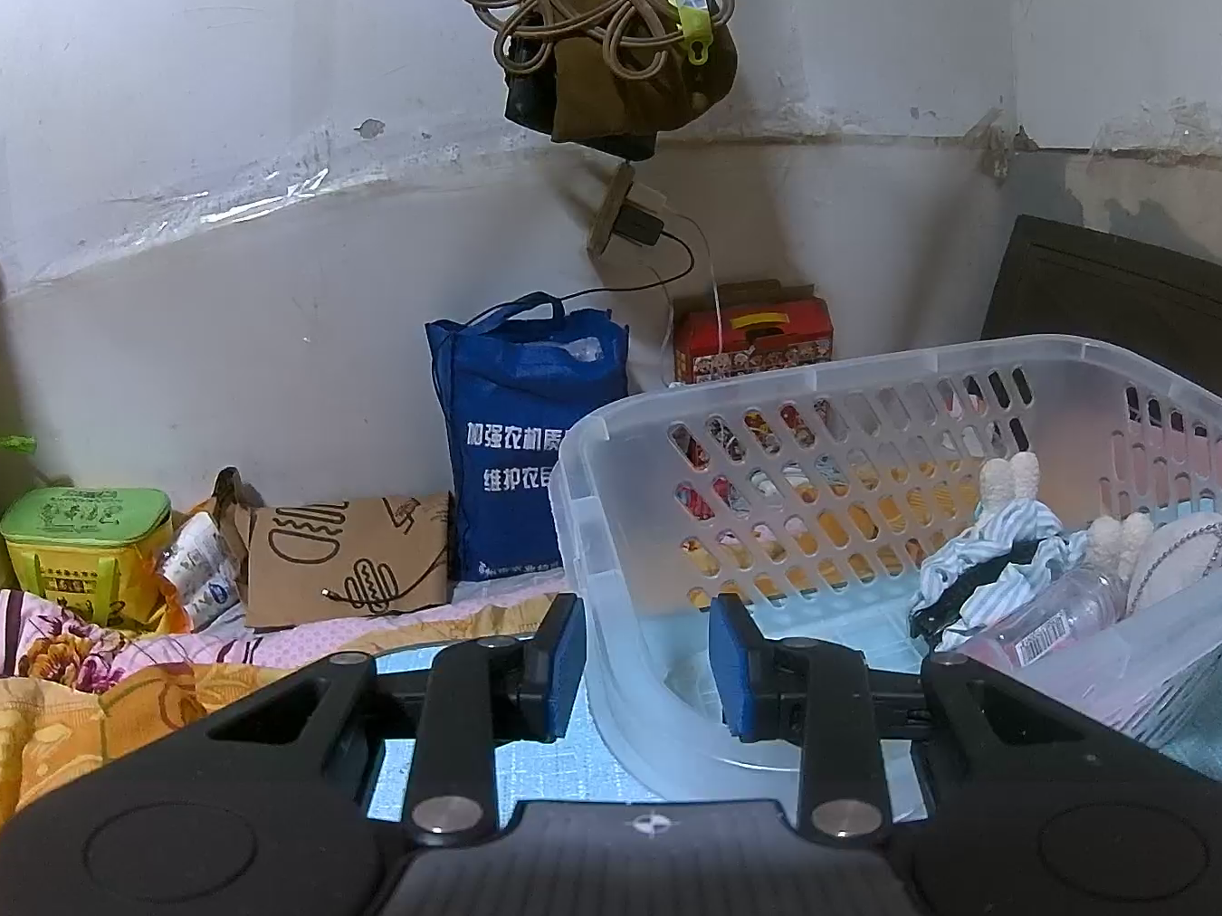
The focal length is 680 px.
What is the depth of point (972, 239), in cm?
118.9
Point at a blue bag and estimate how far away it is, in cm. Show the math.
Position in the image: (519, 443)
Edge pixels: (523, 296), (554, 569)
Size in pixels = sqrt((554 - 523)^2 + (569 - 296)^2) = 275 px
Actual size ≈ 38.5 cm
Depth = focal length * actual size / size in pixels = 680 * 38.5 / 275 = 95.2 cm
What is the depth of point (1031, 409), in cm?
31.3
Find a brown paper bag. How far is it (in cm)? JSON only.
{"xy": [348, 551], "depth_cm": 90.4}
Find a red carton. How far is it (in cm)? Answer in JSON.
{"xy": [754, 336], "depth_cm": 105.5}
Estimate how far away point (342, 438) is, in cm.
92.4
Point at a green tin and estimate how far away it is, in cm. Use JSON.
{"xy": [85, 533], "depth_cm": 68.5}
